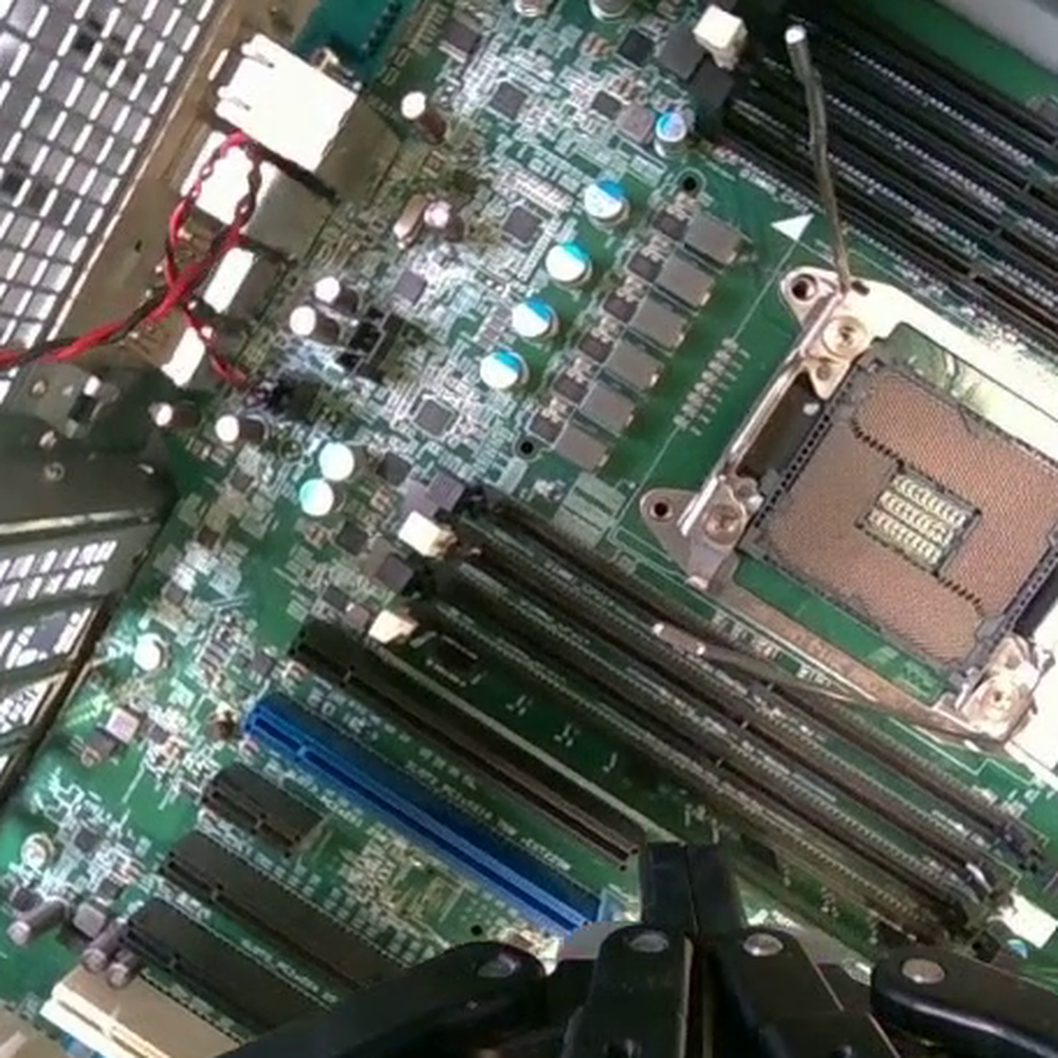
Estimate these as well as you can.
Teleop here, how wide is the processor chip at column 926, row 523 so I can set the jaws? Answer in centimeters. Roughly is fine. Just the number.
6
